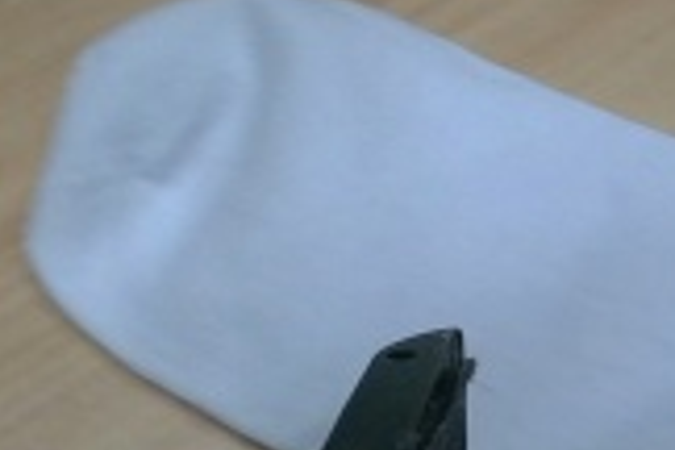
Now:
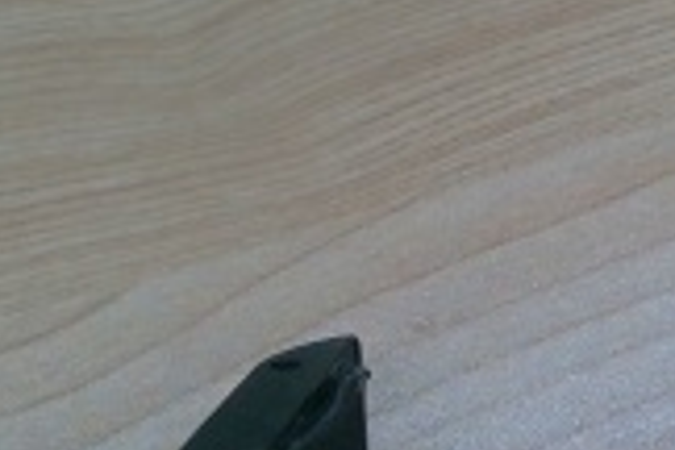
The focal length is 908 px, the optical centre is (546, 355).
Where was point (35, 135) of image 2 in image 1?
out of view
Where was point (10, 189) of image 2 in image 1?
out of view
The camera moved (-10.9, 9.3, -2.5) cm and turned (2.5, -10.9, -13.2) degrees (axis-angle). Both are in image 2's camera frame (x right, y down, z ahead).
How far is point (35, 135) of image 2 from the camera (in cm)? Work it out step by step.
Same point in image 1: out of view, so can't triangulate
Depth: about 13.6 cm
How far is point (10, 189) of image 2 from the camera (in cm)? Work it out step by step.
Same point in image 1: out of view, so can't triangulate
Depth: about 13.1 cm
